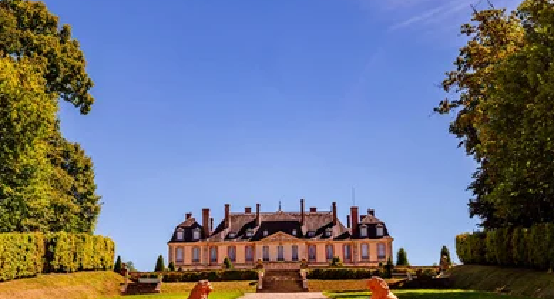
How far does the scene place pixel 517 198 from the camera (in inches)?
1224

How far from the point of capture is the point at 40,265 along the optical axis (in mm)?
36822

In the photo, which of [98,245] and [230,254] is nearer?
[98,245]

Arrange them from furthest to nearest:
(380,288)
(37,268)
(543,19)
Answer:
(37,268) → (543,19) → (380,288)

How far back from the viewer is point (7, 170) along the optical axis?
3535 cm

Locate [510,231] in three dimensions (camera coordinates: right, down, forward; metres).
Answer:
(14.45, 5.07, 37.46)

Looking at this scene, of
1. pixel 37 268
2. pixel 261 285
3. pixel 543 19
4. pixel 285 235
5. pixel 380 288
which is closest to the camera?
pixel 380 288

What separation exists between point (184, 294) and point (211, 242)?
108 feet

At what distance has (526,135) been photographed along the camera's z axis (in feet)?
88.6

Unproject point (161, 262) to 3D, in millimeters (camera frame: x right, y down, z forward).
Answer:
(-11724, 11520, 61525)

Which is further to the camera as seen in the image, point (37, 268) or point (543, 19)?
point (37, 268)

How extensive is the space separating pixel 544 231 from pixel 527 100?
7990 millimetres

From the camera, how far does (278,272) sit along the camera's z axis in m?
52.1

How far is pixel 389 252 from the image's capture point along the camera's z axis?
6965 centimetres

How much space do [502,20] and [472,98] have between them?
488cm

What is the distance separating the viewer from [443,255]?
54443mm

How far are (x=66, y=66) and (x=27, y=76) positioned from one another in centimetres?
677

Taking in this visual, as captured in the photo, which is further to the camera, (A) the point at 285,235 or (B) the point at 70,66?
(A) the point at 285,235

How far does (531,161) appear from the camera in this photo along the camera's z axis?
2741cm

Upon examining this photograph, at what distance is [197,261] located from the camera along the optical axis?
71.1 m

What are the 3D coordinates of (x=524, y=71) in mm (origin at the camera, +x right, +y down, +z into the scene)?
(10642, -3322, 26278)

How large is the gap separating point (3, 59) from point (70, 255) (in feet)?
43.9

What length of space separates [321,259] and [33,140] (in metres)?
42.0
